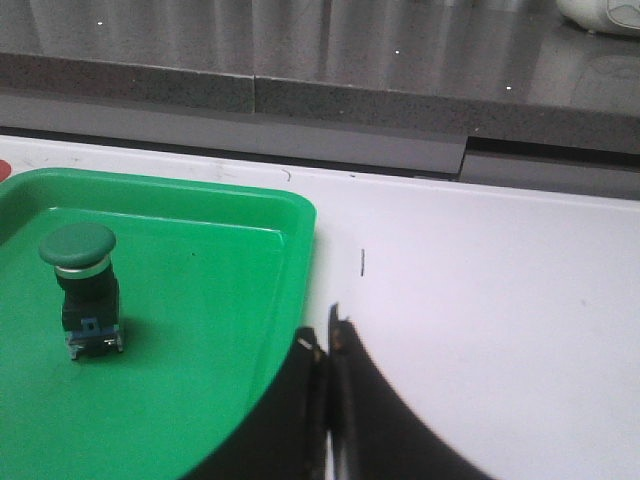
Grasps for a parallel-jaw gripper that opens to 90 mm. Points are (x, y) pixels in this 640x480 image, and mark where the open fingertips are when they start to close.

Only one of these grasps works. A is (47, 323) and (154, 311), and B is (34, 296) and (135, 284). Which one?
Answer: B

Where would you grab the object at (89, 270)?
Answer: [[26, 297], [141, 271]]

